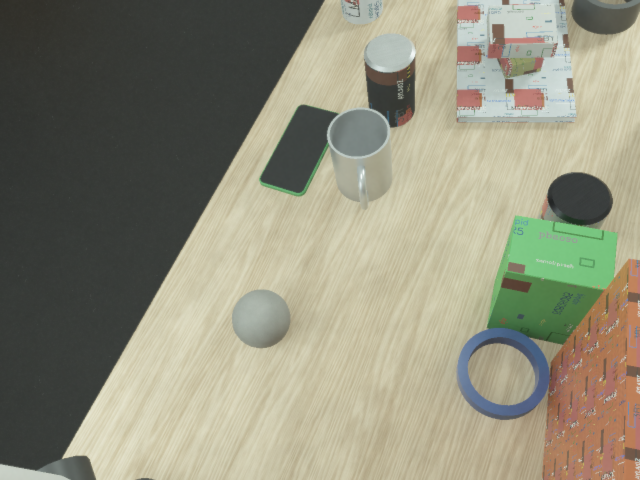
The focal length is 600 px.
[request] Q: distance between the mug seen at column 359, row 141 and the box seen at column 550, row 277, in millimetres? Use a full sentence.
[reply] The straight-line distance between the mug seen at column 359, row 141 and the box seen at column 550, row 277 is 347 mm.
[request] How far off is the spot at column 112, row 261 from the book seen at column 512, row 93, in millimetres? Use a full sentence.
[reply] Measured point to point, the book seen at column 512, row 93 and the spot at column 112, row 261 are 1205 mm apart.
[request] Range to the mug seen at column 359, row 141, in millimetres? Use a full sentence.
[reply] The estimated depth of the mug seen at column 359, row 141 from the camera is 811 mm.
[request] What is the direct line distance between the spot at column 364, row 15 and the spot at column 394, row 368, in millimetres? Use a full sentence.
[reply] Measured point to point, the spot at column 364, row 15 and the spot at column 394, row 368 are 554 mm apart.
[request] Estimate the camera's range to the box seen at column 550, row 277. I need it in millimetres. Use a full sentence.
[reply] The box seen at column 550, row 277 is at a depth of 552 mm.
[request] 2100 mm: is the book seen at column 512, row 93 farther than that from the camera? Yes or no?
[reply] No.
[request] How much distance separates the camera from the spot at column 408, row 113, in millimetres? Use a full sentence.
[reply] The distance from the camera to the spot at column 408, row 113 is 838 mm.
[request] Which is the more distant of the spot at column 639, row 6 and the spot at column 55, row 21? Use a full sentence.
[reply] Of the spot at column 639, row 6 and the spot at column 55, row 21, the more remote from the camera is the spot at column 55, row 21.
